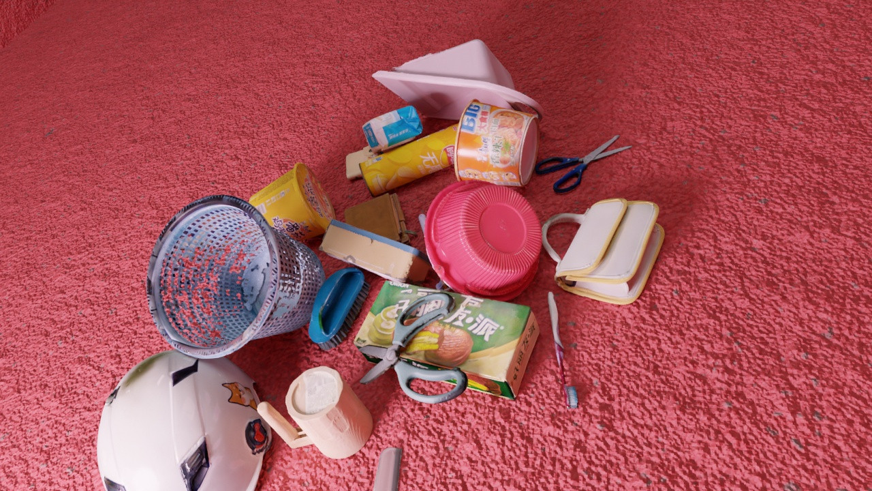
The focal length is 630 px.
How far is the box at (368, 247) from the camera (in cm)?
99.0
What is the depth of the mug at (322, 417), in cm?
82.8
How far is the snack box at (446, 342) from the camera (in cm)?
87.8
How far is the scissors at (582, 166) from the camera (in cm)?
107.5
